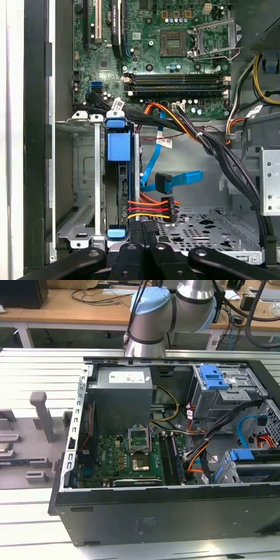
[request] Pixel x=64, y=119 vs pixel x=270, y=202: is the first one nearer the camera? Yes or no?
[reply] no
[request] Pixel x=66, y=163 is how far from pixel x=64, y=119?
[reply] 6.9 centimeters
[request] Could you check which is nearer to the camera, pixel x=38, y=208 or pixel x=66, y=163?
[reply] pixel x=38, y=208
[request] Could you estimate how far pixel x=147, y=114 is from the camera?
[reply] 29.6 centimeters
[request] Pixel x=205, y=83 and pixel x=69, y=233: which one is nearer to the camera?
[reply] pixel x=69, y=233
